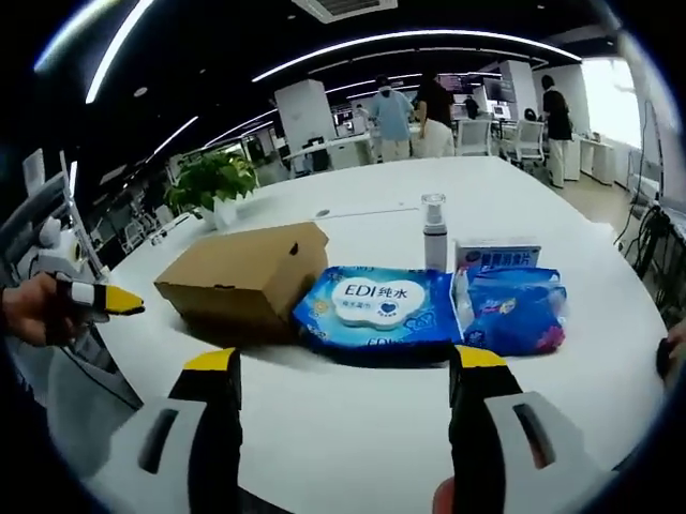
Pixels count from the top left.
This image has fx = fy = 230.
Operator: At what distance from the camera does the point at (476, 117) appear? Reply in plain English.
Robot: The point at (476, 117) sits 234.5 centimetres from the camera.
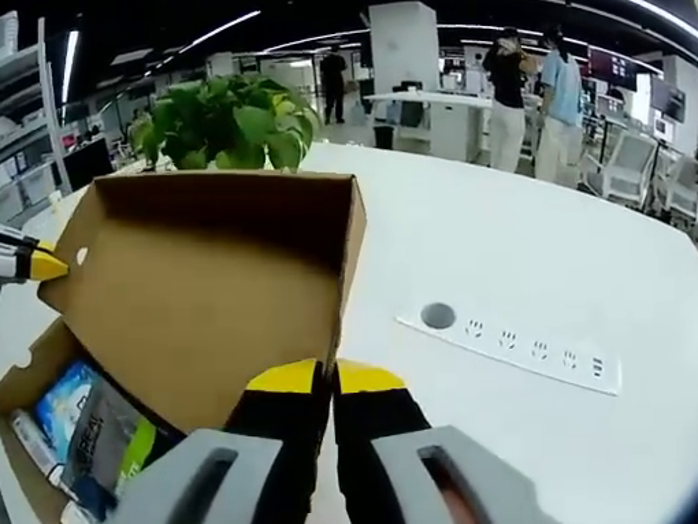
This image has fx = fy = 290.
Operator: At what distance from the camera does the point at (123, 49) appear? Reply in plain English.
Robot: The point at (123, 49) sits 307.8 centimetres from the camera.
